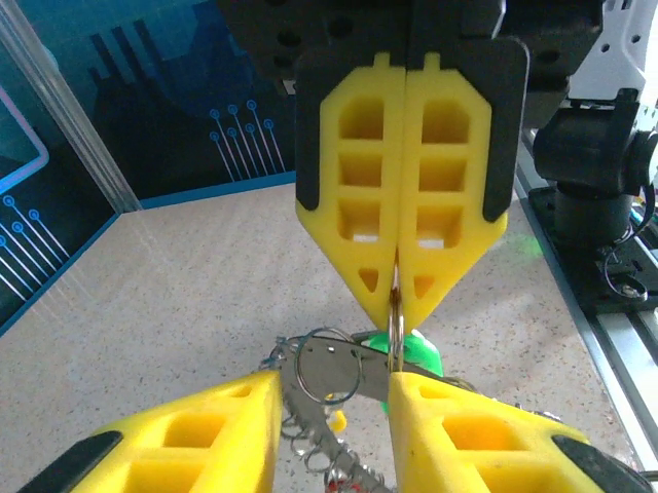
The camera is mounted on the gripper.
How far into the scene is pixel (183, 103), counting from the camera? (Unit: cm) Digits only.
71.0
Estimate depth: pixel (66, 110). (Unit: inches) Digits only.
28.5
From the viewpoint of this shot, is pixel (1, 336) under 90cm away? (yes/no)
yes
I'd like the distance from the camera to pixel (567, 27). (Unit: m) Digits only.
0.106
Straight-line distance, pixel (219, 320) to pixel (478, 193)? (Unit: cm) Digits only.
41.2
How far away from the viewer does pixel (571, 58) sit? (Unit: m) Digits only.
0.113
